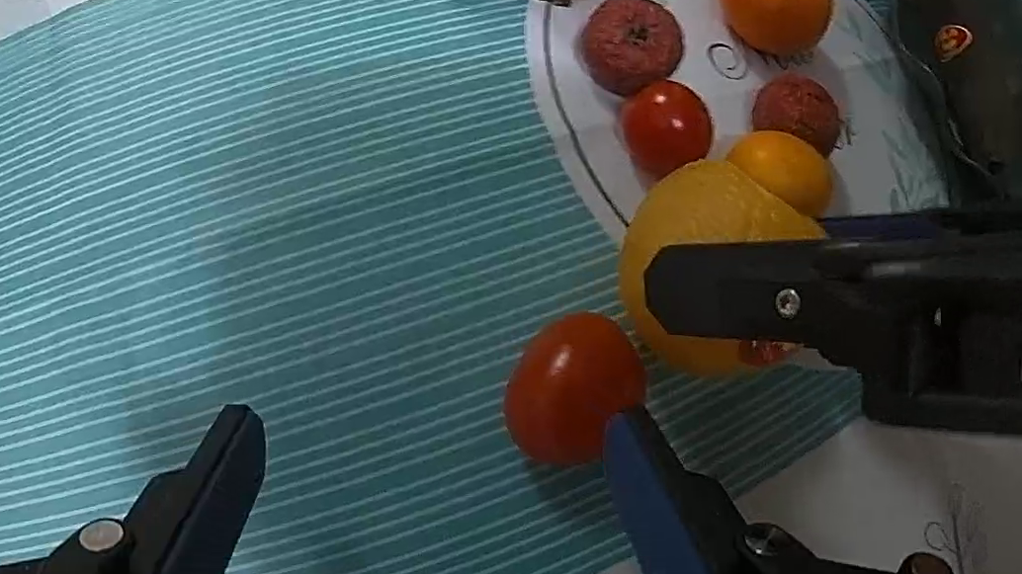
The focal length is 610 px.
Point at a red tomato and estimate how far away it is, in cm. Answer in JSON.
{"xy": [574, 387], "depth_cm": 12.7}
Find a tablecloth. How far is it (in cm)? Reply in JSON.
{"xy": [84, 205], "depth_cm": 15.9}
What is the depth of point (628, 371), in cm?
13.1
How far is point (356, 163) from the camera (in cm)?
16.8
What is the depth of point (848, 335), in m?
0.07
